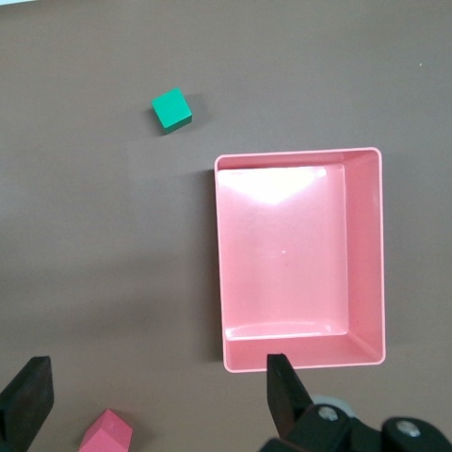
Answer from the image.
For the pink bin seen at x=299, y=214, the stationary target, which direction must the green cube seen at x=172, y=110 be moved horizontally in the image?
[a] right [b] left

a

If the robot picked up the pink cube seen at x=109, y=433, which horizontal direction would it need to carry it to reach the pink bin seen at x=299, y=214?
[a] right [b] left

a

The pink cube seen at x=109, y=433 remains still. In the picture, must the pink bin seen at x=299, y=214 travel down or up to get to it?
[a] down [b] up

a

